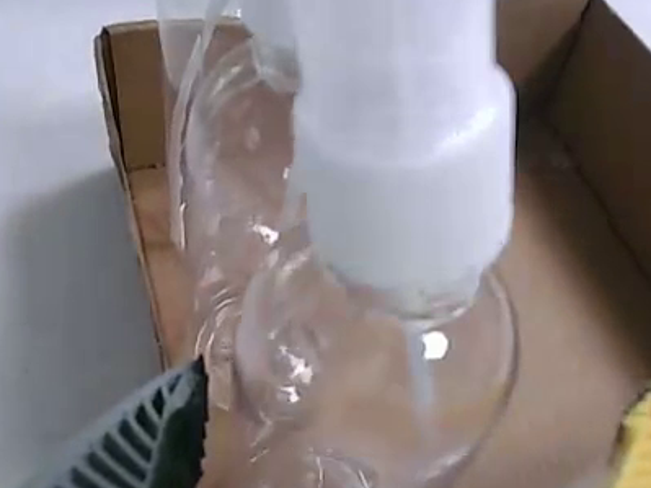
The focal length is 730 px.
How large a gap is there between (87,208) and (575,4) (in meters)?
0.192

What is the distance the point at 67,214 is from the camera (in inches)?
10.44

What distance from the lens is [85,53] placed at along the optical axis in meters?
0.329

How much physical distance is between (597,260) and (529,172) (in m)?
0.047

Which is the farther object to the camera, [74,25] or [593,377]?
[74,25]

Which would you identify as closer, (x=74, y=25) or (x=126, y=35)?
(x=126, y=35)

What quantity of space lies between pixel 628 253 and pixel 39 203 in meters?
0.217

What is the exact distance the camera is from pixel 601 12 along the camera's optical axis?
27.4 cm

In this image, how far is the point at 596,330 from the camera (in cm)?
25.4

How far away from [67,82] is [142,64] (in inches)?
3.18

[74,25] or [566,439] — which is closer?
[566,439]

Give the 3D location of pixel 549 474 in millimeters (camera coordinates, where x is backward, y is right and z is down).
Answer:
(-219, 65, 67)

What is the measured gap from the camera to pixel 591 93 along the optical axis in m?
0.287

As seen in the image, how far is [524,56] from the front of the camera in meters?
0.290

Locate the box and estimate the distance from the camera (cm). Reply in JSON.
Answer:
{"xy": [594, 222], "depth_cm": 28.6}

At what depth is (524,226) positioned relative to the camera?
0.284 metres

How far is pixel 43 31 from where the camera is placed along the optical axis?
33.5cm

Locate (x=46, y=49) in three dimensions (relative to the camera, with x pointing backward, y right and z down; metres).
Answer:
(-0.327, -0.125, -0.087)
